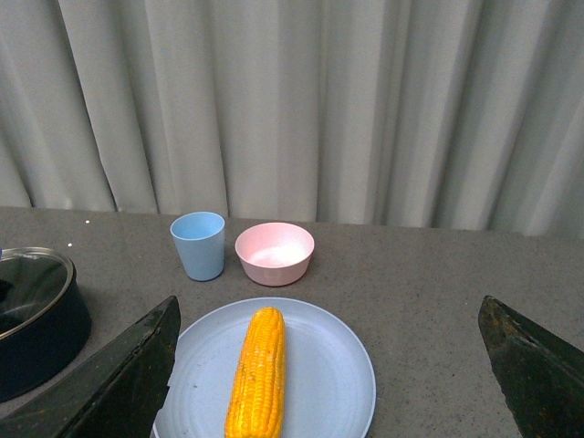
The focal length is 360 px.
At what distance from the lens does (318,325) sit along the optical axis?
1.472 feet

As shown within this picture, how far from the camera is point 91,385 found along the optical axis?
0.218 ft

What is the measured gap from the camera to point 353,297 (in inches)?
20.54

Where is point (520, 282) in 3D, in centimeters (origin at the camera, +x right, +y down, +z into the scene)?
(34.7, 9.0, 54.9)

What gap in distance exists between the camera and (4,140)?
26.99 inches

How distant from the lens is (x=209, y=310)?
1.635 feet

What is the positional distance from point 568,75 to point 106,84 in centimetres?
72.3

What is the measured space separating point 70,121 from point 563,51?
0.811 meters

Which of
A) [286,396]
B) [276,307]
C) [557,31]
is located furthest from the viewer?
[557,31]

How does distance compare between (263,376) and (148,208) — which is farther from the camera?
(148,208)

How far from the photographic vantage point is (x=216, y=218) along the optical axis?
566 millimetres

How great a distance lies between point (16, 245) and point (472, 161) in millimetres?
823

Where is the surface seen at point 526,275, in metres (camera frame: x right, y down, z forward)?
(0.366, 0.081, 0.564)

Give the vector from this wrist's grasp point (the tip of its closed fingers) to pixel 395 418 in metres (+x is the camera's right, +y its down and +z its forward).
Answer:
(0.096, 0.175, 0.264)

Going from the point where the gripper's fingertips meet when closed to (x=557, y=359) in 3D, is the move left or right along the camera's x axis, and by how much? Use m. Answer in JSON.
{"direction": "right", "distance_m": 0.046}

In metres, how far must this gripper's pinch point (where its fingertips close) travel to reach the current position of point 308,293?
0.436

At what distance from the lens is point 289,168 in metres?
0.655

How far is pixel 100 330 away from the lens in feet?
1.539

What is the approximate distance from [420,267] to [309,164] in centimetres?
26.1

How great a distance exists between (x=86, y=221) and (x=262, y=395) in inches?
22.24

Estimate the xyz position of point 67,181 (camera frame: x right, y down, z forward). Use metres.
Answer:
(-0.438, -0.082, 0.703)

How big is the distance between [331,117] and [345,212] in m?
0.183

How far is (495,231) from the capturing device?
67.8cm

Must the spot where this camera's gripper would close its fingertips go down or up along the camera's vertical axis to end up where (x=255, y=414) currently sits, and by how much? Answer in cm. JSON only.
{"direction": "down", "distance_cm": 14.4}

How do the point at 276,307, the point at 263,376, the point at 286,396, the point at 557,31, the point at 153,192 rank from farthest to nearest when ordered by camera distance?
the point at 153,192
the point at 557,31
the point at 276,307
the point at 286,396
the point at 263,376

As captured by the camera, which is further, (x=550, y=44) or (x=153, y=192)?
(x=153, y=192)
